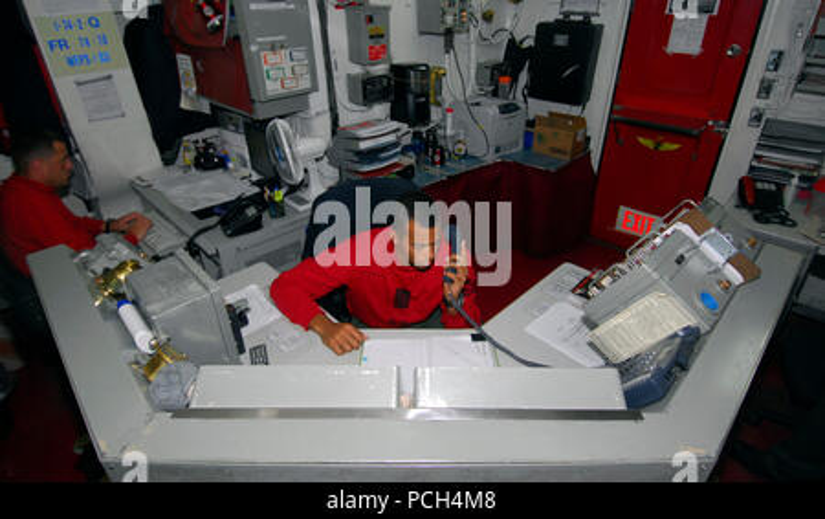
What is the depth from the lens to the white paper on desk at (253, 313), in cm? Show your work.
Opposite edges: (243, 287), (263, 328)
Actual span across the line of sight ≈ 16.3 cm
Apparent span = √((263 - 243)² + (328 - 287)²) = 46 px
Focal length ≈ 440 px
Distance from the camera = focal length · actual span / apparent span = 440 · 16.3 / 46 = 155.9 cm
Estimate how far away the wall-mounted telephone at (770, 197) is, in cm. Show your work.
Opposite edges: (738, 205), (794, 220)
Actual span across the line of sight ≈ 29.0 cm
Apparent span = √((794 - 738)² + (220 - 205)²) = 58 px
Distance from the camera = focal length · actual span / apparent span = 440 · 29.0 / 58 = 220.0 cm
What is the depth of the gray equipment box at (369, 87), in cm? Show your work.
Opposite edges: (347, 89), (391, 89)
Actual span across the line of sight ≈ 28.8 cm
Apparent span = 391 - 347 = 44 px
Distance from the camera = focal length · actual span / apparent span = 440 · 28.8 / 44 = 288.0 cm
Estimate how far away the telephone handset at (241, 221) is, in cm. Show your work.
Opposite edges: (220, 222), (262, 222)
Actual span across the line of sight ≈ 21.5 cm
Apparent span = 262 - 220 = 42 px
Distance from the camera = focal length · actual span / apparent span = 440 · 21.5 / 42 = 225.2 cm
